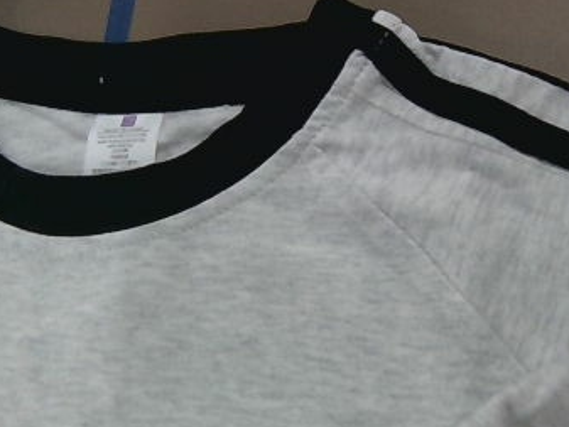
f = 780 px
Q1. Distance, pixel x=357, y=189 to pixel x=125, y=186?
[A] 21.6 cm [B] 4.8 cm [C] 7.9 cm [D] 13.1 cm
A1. C

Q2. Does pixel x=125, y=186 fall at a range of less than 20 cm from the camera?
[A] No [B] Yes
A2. A

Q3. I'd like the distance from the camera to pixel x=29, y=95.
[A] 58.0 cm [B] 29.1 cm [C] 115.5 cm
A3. B

